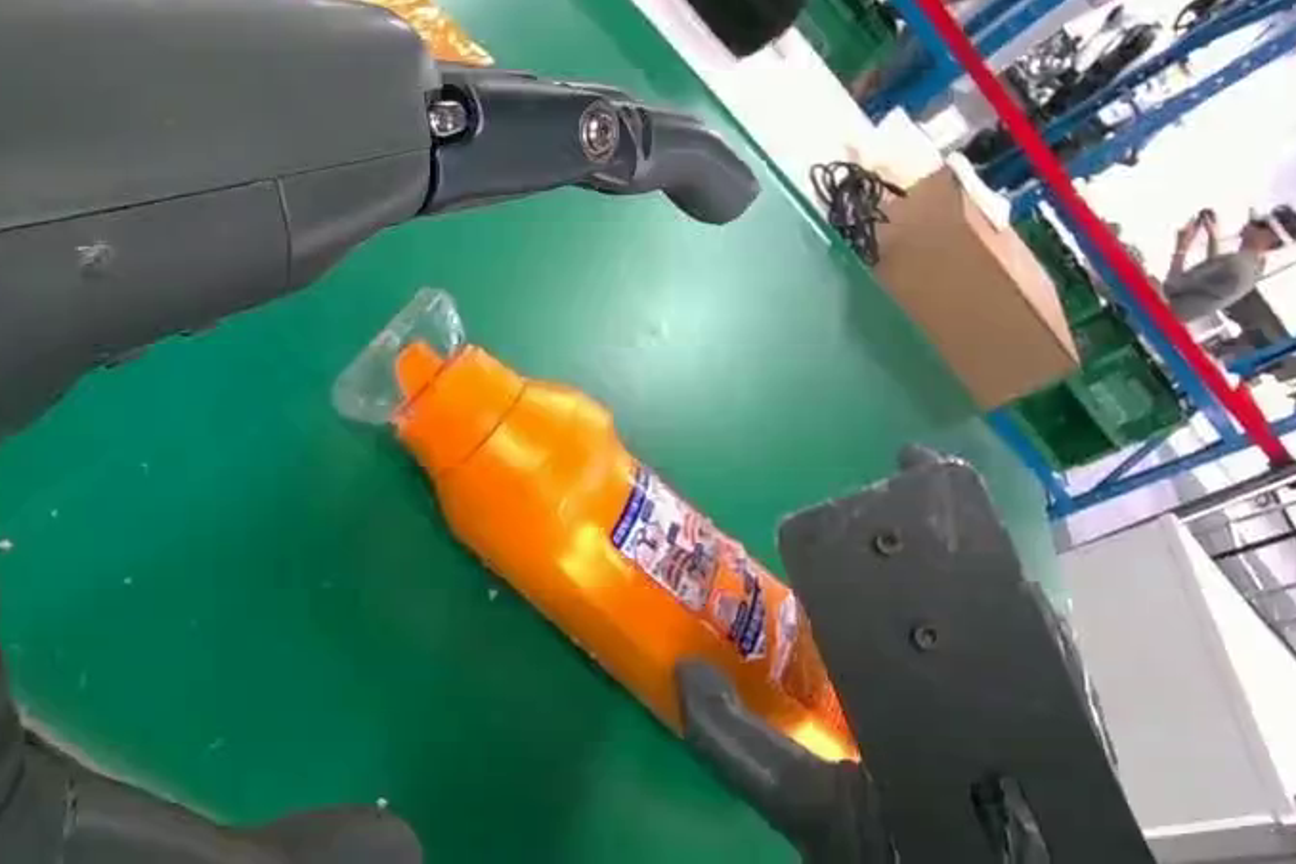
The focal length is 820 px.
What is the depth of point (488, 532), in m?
0.315
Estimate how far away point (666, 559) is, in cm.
32.1
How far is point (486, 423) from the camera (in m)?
0.311
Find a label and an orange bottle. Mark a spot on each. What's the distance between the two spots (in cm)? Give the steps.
Label: at (669, 540), depth ≈ 32.6 cm
Orange bottle: at (574, 520), depth ≈ 31.0 cm
Offset in the image plane ≈ 4.0 cm
Depth offset = 32.6 - 31.0 = 1.6 cm
Straight-line distance = √(offset in the image plane² + depth offset²) = √(4.0² + 1.6²) = 4.3 cm
